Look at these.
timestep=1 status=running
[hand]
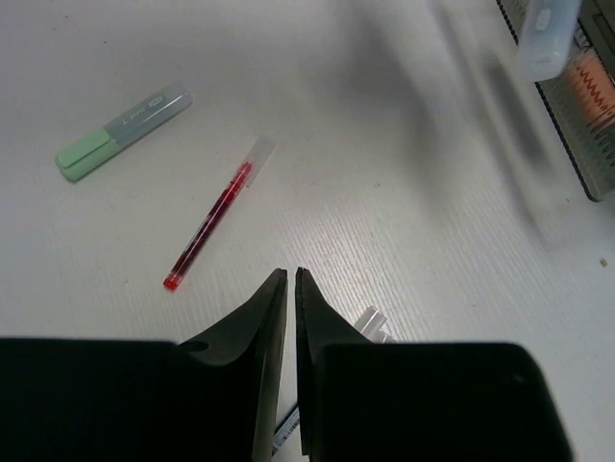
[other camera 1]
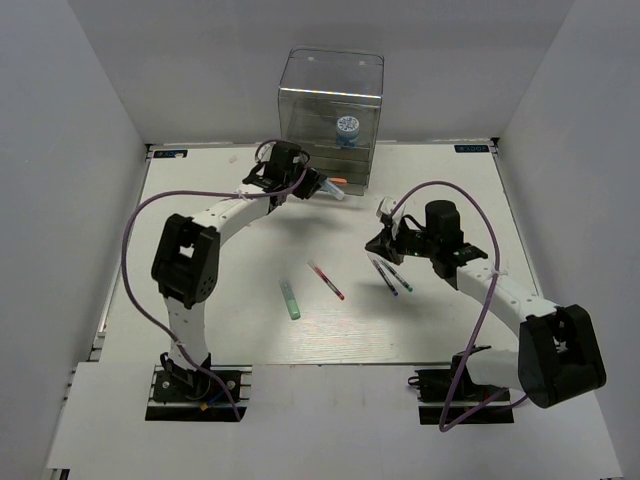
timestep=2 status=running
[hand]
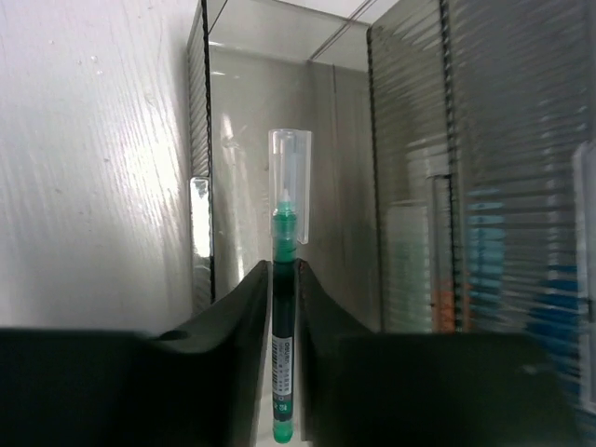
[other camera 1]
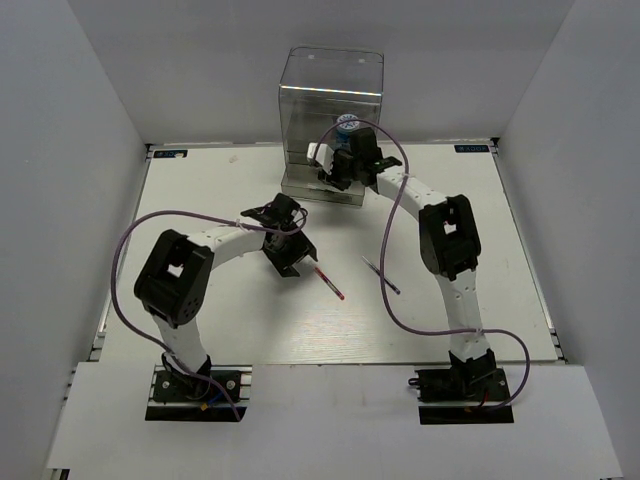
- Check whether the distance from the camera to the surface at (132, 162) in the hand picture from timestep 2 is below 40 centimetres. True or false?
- True.
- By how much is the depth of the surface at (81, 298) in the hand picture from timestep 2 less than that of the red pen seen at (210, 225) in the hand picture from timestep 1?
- 10.2 centimetres.
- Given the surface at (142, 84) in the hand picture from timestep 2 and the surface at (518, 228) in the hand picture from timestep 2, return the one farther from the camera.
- The surface at (142, 84) in the hand picture from timestep 2.
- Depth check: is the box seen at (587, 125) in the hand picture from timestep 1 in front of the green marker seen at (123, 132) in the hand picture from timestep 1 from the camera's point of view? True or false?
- True.
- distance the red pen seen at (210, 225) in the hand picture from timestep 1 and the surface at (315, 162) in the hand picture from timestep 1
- Around 9.9 centimetres.
